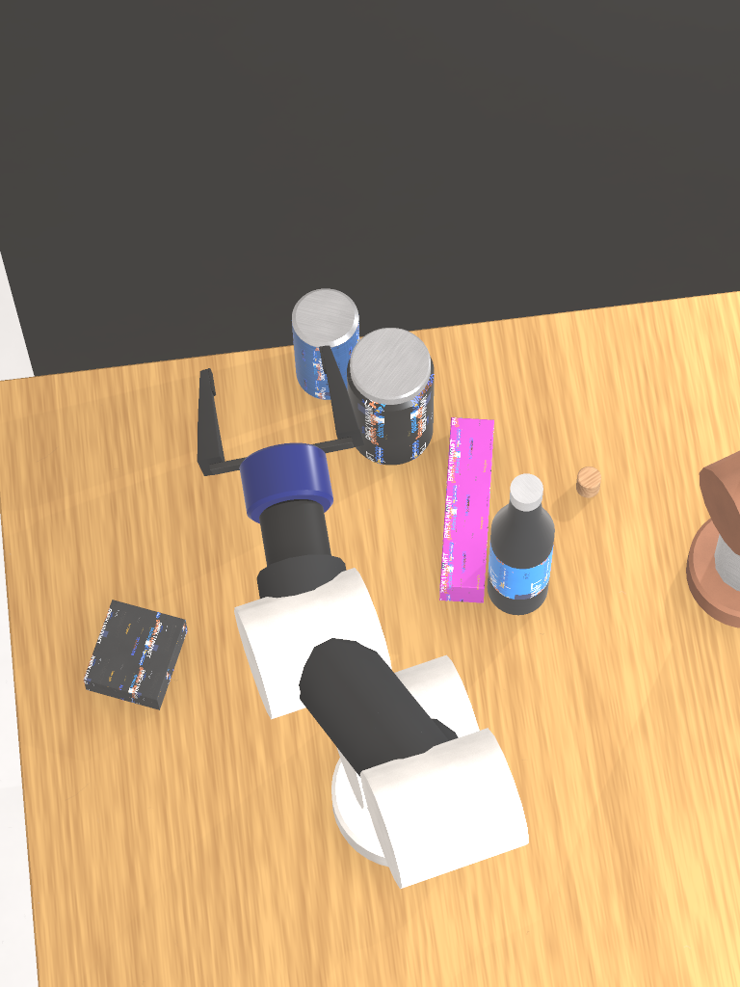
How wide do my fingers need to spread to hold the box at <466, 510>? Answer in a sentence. From the image, the width of the box at <466, 510> is estimated at 0.04 meters.
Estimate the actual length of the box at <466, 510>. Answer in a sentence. Judging from the image, the box at <466, 510> is about 0.19 meters long.
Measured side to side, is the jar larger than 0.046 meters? Yes
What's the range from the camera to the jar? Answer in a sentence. The distance between the camera and the jar comes out to 2.62 meters.
